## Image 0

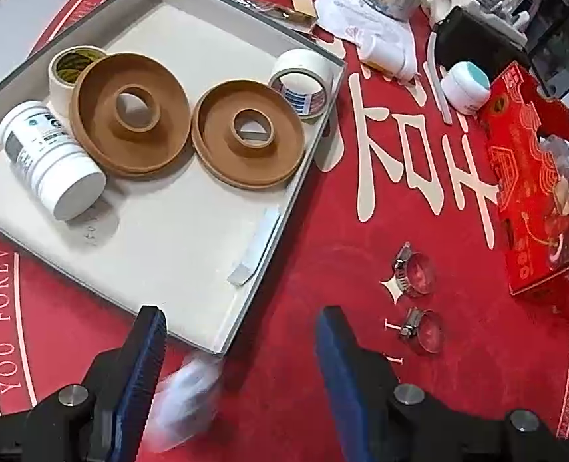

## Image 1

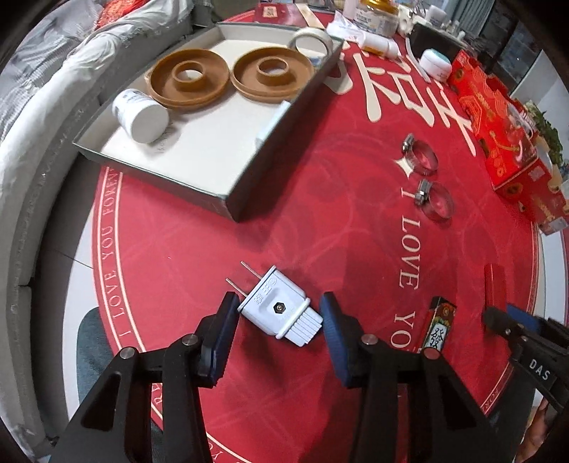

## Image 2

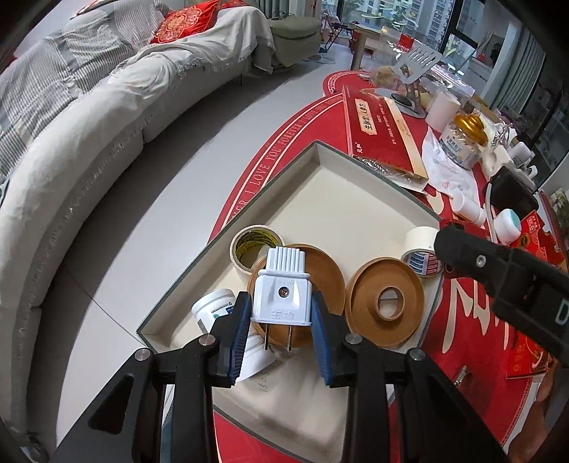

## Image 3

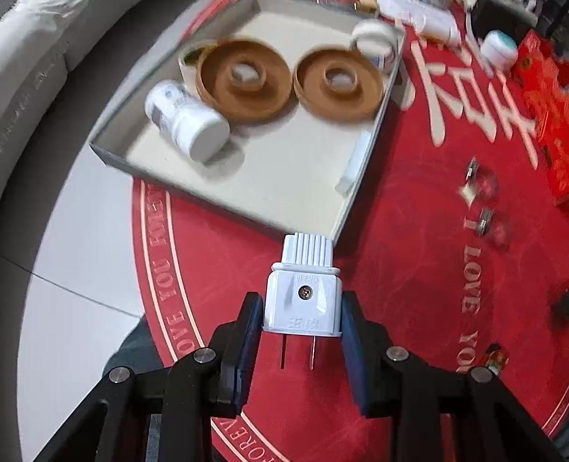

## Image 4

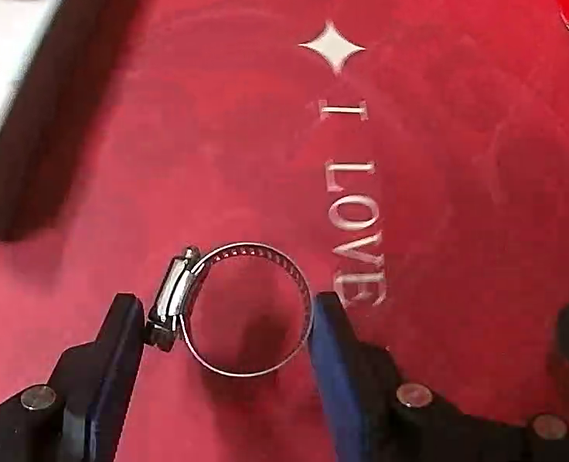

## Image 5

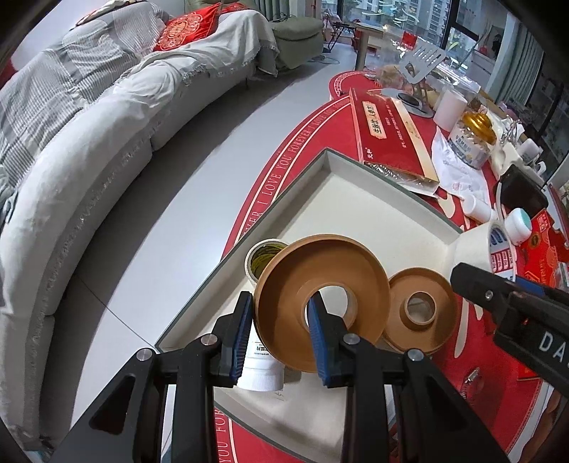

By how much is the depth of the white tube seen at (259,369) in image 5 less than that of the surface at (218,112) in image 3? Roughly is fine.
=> 6 centimetres
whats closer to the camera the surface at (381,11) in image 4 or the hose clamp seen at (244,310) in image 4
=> the hose clamp seen at (244,310) in image 4
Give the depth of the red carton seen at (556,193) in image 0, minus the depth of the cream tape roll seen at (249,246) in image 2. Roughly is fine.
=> 12 centimetres
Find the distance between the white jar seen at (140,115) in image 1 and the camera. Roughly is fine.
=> 13 centimetres
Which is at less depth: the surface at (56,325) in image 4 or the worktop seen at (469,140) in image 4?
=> the surface at (56,325) in image 4
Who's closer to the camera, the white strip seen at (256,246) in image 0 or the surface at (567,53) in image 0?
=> the white strip seen at (256,246) in image 0
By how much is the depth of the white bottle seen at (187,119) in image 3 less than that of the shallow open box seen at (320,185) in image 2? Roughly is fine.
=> 7 centimetres
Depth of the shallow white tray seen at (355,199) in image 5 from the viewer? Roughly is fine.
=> 25 centimetres
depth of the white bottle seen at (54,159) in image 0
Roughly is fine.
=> 19 centimetres
